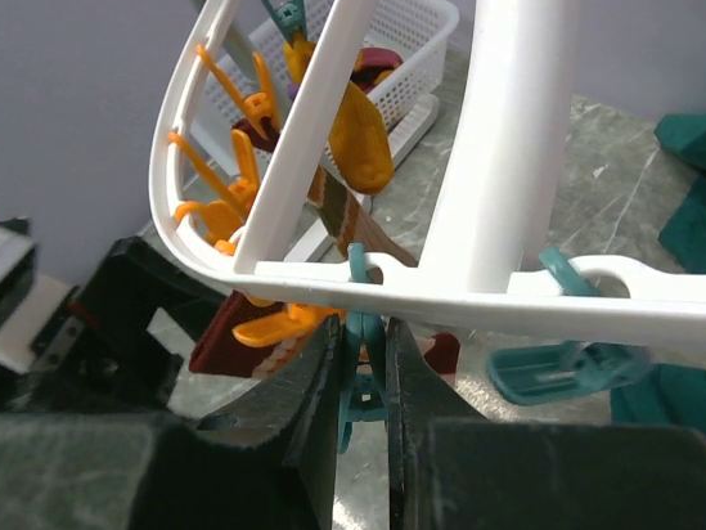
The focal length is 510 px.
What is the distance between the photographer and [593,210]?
21.61 inches

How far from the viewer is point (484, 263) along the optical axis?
12.0cm

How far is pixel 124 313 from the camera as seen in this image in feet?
1.072

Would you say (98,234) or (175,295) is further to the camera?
(98,234)

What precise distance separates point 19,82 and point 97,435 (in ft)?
2.471

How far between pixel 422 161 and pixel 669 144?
0.941 ft

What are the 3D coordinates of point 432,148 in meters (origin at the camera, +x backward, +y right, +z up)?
(-0.668, 0.106, 0.155)

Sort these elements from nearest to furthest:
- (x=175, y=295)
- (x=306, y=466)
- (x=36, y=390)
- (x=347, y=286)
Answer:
(x=306, y=466) → (x=347, y=286) → (x=36, y=390) → (x=175, y=295)

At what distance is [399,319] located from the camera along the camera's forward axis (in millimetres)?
136

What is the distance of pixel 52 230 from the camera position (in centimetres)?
75.5

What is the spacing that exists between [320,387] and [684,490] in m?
0.068

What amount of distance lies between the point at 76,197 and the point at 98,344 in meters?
0.528

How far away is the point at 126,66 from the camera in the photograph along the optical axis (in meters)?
0.706

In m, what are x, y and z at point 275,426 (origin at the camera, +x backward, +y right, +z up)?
(-0.071, -0.011, -0.022)

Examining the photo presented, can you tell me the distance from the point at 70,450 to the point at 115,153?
0.815m

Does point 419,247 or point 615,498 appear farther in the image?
point 419,247

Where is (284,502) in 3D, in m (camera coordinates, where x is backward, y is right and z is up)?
(-0.064, -0.009, -0.030)

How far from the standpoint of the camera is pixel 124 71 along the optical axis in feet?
2.318

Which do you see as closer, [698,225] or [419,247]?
[698,225]

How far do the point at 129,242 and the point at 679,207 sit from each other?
523mm

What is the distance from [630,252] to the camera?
1.680 feet

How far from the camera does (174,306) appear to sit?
0.348 m

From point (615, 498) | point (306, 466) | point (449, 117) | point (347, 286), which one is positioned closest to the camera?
point (615, 498)
